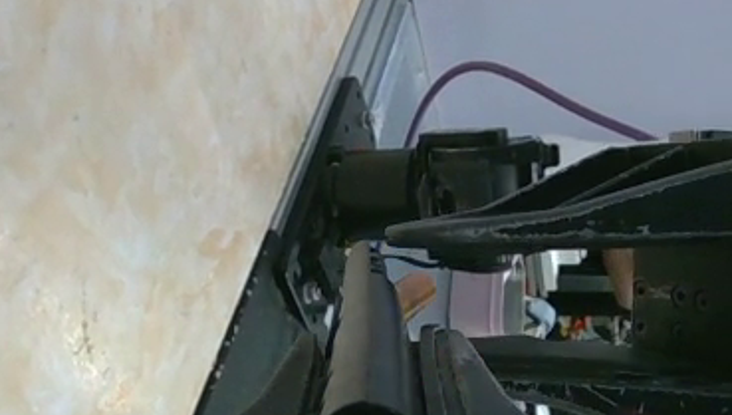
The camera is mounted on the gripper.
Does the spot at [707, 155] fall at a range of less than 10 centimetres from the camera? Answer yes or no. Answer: No
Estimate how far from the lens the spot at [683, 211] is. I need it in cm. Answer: Roughly 17.8 centimetres
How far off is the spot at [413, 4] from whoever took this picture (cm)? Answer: Roughly 83.6 centimetres
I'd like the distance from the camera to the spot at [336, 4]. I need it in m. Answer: Roughly 0.633 metres
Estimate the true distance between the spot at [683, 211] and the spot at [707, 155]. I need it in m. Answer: Roughly 0.037 metres
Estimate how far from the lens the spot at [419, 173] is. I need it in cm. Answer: Roughly 54.9 centimetres
